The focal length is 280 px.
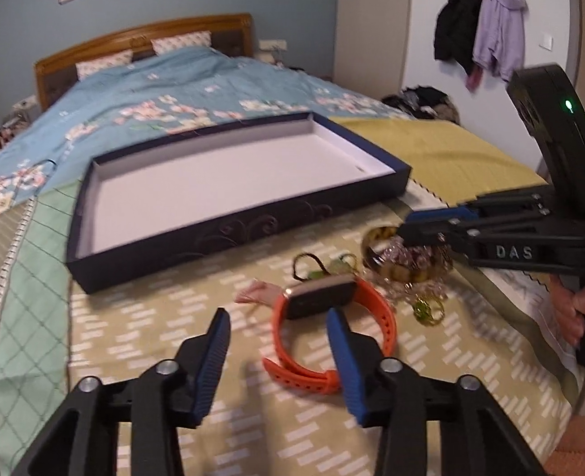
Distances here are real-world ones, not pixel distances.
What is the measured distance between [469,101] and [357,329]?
1.81 metres

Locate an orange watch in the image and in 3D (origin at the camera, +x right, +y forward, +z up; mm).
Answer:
(324,297), at (18, 149, -33)

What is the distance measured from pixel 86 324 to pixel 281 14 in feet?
8.65

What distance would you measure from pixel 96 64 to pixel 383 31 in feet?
7.13

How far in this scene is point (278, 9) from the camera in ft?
5.87

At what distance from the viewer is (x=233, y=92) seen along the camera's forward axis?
0.95m

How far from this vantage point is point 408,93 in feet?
4.91

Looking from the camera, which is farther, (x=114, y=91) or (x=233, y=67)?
(x=233, y=67)

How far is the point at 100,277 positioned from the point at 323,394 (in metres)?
0.15

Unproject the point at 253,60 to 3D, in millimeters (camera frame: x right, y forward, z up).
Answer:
(-253, 1627, 1234)

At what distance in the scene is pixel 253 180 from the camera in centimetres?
26.5

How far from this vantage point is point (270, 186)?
25.9 centimetres

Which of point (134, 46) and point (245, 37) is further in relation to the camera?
point (245, 37)

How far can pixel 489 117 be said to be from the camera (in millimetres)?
1215

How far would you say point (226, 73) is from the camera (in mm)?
1399

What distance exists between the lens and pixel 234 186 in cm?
25.6

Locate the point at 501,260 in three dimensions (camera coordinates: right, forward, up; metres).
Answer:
(0.102, 0.106, -0.010)

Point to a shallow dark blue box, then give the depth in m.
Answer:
(230, 228), 0.182 m

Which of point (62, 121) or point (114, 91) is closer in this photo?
point (62, 121)
